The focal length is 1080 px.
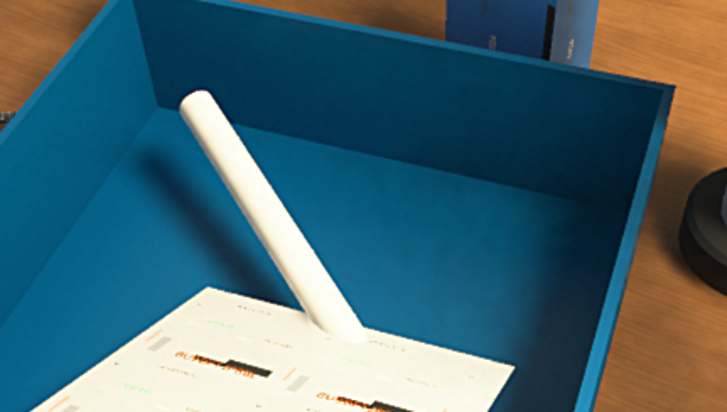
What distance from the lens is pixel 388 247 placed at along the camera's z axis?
77.1 cm

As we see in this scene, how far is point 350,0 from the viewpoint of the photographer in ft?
3.201

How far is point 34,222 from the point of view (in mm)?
745

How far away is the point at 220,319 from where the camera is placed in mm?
671

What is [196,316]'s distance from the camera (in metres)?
0.673

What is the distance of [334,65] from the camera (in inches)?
30.80

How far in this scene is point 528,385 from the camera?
68.8 centimetres

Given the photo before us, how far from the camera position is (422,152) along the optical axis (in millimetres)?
815
